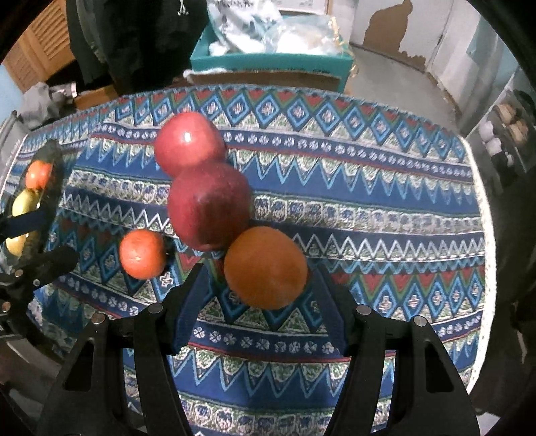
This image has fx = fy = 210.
> Determine whether the large orange @ (265,267) or the red apple @ (188,140) is closer to the camera.
The large orange.
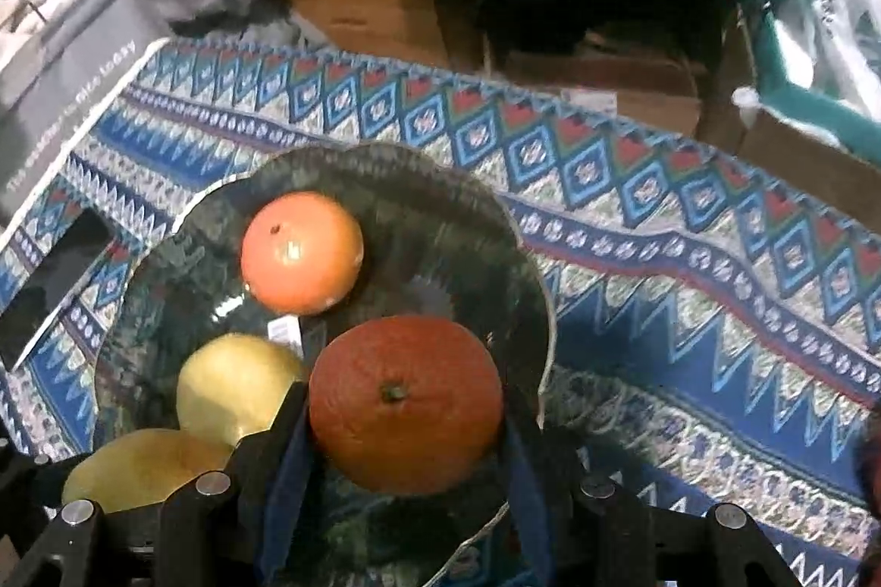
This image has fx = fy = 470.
> Determine whether the yellow fruit @ (235,384) or the small orange @ (302,246) is closer to the camera.
The yellow fruit.
